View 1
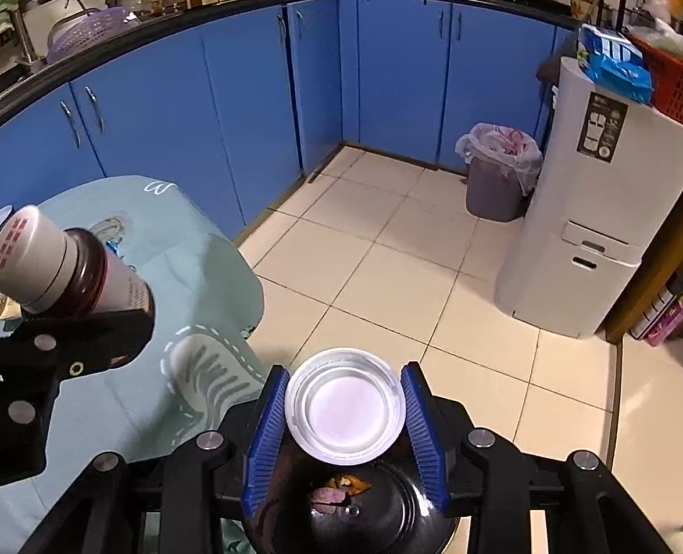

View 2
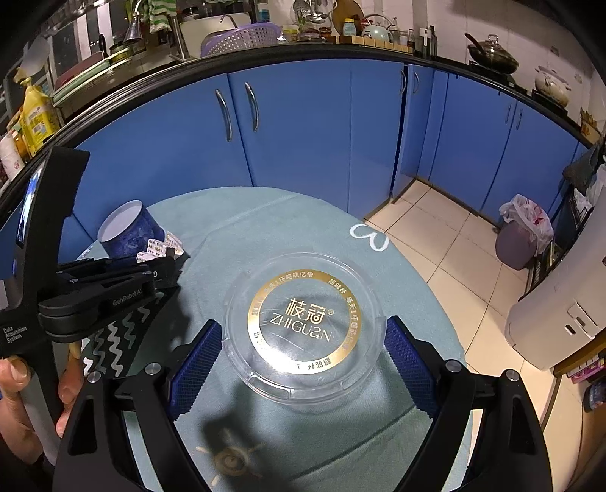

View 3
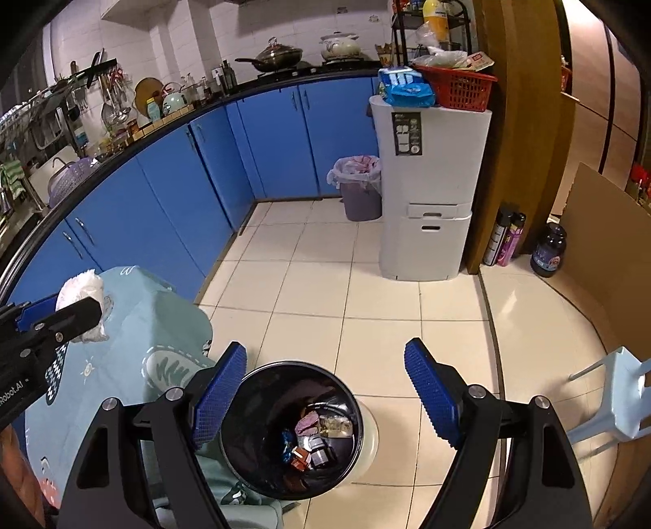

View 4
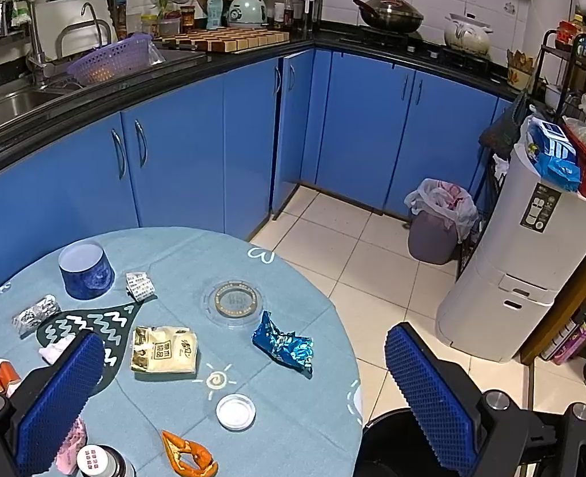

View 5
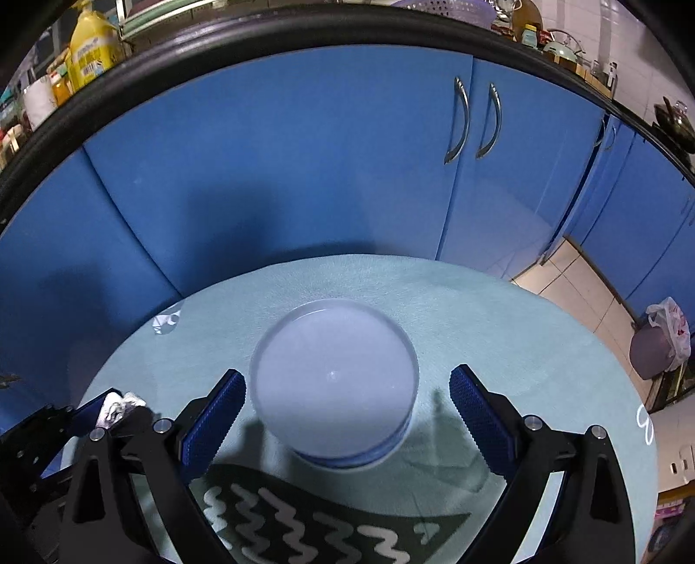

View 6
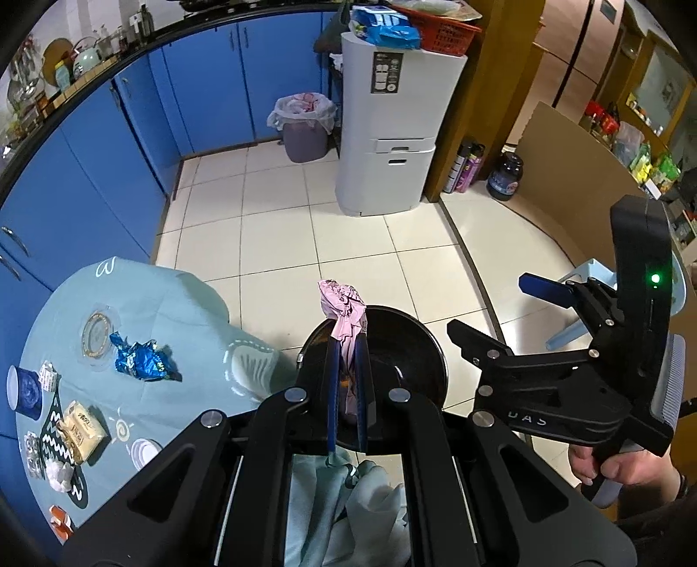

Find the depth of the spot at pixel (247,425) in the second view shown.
roughly 12.1 cm

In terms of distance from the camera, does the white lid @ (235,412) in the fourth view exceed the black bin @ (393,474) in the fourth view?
no

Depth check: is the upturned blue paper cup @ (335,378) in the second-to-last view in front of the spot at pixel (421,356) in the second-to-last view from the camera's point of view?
yes

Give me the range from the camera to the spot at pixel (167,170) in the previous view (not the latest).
roughly 15.2 cm

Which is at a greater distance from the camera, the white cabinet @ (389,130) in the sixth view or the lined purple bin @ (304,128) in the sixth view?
the lined purple bin

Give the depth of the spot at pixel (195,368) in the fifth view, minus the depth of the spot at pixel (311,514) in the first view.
-28.8 cm

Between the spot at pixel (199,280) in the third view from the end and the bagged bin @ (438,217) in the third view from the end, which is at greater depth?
the bagged bin @ (438,217) in the third view from the end

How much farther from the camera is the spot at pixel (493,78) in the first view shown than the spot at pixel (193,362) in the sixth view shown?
85.0 cm

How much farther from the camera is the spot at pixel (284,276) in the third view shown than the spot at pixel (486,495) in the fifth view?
104.5 cm

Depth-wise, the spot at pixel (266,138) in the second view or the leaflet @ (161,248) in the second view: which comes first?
the leaflet @ (161,248) in the second view

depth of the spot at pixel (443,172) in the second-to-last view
roughly 29.6 cm

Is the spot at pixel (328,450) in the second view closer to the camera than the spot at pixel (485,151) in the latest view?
yes

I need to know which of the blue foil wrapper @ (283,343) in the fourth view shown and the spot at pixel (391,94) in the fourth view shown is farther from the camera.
the spot at pixel (391,94) in the fourth view shown

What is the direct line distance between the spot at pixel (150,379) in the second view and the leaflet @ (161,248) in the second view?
roughly 16.5 cm

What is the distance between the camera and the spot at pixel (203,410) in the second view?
roughly 12.8 cm

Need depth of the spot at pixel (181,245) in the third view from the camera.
roughly 97.8 cm

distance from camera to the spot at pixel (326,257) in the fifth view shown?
roughly 21.8 cm

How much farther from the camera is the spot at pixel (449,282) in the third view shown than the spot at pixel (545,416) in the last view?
89.0 cm

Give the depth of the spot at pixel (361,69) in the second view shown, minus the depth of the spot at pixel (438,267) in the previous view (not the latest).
30.7 cm

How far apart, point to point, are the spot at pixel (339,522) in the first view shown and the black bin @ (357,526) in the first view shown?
roughly 2.8 cm

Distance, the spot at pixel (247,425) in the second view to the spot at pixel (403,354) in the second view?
roughly 11.1 cm

